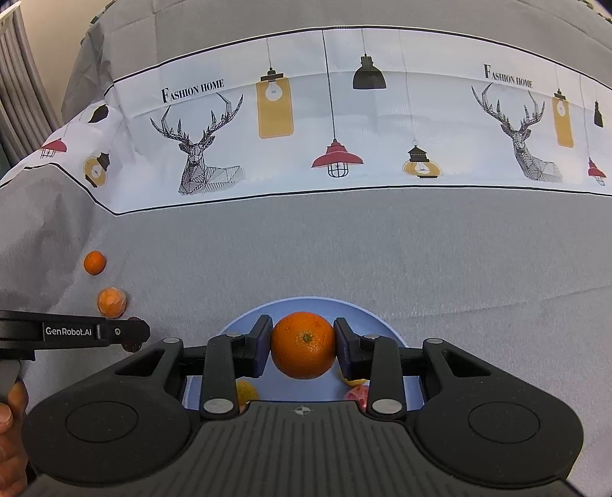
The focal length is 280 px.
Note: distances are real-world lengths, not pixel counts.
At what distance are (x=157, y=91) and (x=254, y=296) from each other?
45.2 cm

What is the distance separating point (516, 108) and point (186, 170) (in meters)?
0.655

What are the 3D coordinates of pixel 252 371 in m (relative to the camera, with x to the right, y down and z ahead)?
(-0.018, 0.040, 0.094)

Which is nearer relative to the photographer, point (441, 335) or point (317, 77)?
point (441, 335)

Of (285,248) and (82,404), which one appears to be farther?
(285,248)

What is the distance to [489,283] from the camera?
27.6 centimetres

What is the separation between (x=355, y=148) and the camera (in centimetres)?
44.4

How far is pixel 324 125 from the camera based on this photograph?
0.449 meters

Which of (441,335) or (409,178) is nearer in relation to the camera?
(441,335)

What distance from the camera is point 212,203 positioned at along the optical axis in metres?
0.431

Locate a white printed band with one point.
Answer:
(344, 126)

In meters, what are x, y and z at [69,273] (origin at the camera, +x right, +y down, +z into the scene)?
(-0.385, 0.028, 0.355)

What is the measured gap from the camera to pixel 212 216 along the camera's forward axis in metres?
0.409

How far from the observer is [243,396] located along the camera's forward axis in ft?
0.708

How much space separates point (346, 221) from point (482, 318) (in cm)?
20.6

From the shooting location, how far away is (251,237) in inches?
14.62

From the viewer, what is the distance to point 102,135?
1.414ft

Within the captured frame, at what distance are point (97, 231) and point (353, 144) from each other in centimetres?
47.4
